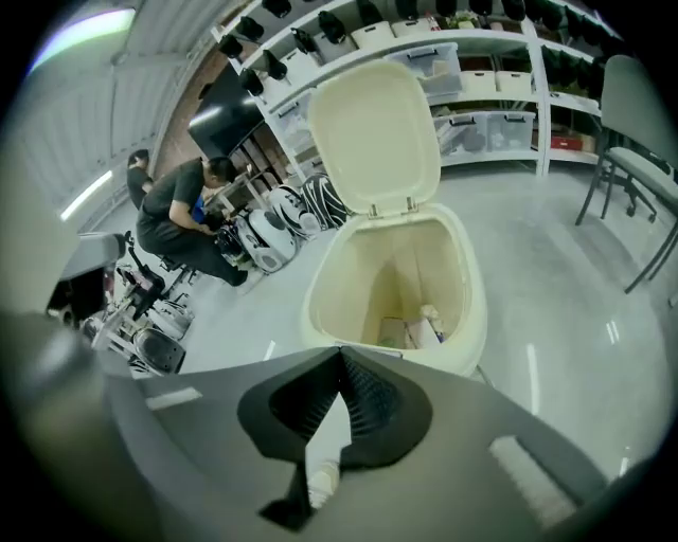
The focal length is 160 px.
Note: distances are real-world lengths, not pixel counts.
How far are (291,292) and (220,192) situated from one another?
5.648ft

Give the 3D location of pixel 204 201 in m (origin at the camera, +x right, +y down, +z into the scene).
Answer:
(-1.657, -0.839, 1.510)

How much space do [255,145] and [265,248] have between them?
1303 mm

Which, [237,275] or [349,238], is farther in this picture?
[237,275]

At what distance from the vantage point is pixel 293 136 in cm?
93.1

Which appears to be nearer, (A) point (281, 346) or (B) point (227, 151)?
(A) point (281, 346)

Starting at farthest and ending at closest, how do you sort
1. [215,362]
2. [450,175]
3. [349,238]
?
[450,175], [215,362], [349,238]

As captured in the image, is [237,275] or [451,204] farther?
[237,275]

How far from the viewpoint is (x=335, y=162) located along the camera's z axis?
0.909ft

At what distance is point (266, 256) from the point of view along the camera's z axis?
1013 mm

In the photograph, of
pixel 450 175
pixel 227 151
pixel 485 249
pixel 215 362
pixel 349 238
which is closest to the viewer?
pixel 349 238

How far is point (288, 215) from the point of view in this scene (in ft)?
3.77

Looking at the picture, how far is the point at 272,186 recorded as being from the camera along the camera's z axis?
5.944 ft

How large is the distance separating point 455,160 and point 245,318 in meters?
1.77

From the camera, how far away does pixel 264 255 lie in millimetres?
1004

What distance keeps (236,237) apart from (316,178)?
3.493ft

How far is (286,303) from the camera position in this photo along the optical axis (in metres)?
0.88

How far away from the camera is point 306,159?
1.10 meters

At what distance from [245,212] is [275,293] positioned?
0.59m

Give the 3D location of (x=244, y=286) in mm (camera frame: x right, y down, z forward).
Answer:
(-744, 121, 1115)

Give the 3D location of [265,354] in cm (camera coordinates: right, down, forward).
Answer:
(-38.6, 42.4, 71.5)

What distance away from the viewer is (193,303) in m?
1.57

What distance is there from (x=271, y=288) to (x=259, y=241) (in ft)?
1.06
